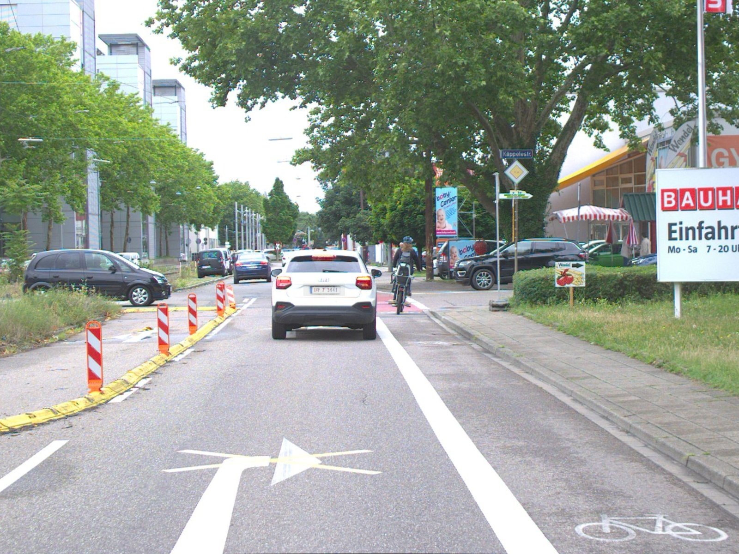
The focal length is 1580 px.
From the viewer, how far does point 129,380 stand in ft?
61.0

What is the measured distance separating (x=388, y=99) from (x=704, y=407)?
130 ft

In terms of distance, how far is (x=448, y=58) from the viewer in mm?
49306

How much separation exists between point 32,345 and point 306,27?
90.8 ft

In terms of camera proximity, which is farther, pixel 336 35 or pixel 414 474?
pixel 336 35

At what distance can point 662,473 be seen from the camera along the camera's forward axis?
426 inches

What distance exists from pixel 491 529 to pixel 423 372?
35.6 feet

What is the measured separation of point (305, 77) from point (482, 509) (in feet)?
149

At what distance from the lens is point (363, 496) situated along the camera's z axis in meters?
9.87

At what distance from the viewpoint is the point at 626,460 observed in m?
11.5

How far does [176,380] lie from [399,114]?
139 feet

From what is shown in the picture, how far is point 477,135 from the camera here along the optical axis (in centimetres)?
5740

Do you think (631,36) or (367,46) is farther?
(367,46)

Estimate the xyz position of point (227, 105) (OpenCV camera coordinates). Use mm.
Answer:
(-5006, -6028, 55764)

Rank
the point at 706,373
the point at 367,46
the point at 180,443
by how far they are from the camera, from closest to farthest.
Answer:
1. the point at 180,443
2. the point at 706,373
3. the point at 367,46

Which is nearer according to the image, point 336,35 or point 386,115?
point 336,35

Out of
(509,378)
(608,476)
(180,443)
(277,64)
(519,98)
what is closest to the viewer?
(608,476)

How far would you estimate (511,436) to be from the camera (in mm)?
12888

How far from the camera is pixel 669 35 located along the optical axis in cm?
5063

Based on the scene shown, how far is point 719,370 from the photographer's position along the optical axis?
16.5 metres

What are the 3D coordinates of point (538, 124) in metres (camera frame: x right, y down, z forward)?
(6.02, -5.38, 56.41)

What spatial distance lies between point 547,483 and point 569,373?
8.07m

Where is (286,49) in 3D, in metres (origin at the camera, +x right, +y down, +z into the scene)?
(-2.83, -7.73, 54.02)
